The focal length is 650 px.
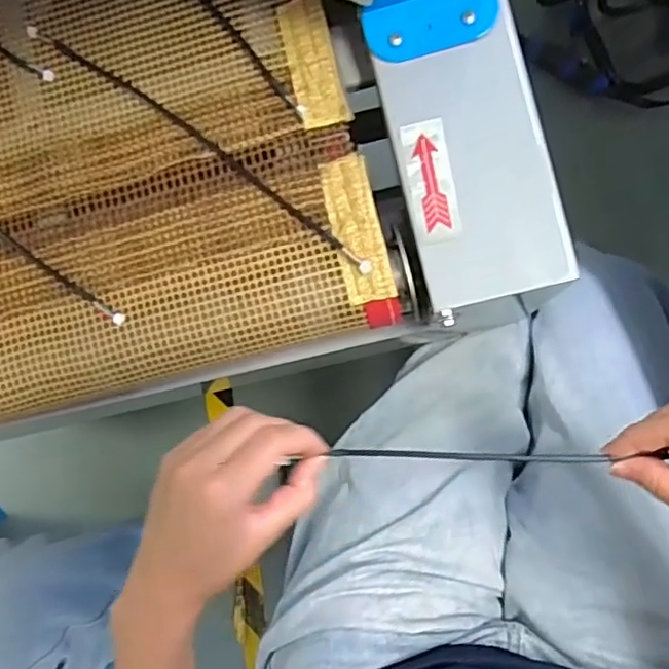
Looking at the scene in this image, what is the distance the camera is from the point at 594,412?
18.99 inches

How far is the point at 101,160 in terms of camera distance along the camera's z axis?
1.404 ft

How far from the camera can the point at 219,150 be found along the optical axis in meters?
0.416

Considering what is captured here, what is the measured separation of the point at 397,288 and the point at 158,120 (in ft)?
0.623

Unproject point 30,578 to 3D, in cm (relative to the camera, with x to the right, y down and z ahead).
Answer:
(-23.8, 19.0, 49.5)

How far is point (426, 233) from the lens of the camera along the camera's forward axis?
386 millimetres

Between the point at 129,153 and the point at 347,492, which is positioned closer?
the point at 129,153

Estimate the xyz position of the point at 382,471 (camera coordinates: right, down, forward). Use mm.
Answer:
(37, 106, 503)

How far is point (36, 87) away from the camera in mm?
440

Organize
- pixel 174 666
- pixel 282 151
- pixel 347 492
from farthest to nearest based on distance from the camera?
pixel 347 492, pixel 282 151, pixel 174 666

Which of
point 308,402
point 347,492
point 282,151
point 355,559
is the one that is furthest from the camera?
point 308,402

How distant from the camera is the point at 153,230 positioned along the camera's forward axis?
1.372 ft

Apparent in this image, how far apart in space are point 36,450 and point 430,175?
3.314 ft

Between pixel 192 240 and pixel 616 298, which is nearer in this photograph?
pixel 192 240

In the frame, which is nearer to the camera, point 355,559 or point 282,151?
point 282,151

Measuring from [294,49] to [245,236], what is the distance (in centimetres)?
12.4

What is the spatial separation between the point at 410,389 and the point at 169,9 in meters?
0.338

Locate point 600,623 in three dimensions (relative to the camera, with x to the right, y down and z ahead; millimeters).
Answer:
(175, 190, 425)

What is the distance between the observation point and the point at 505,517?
0.504 metres

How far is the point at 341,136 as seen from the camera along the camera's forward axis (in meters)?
0.411

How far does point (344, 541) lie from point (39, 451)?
861mm

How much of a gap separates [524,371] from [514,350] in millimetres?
20

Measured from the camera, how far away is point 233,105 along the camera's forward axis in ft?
1.377
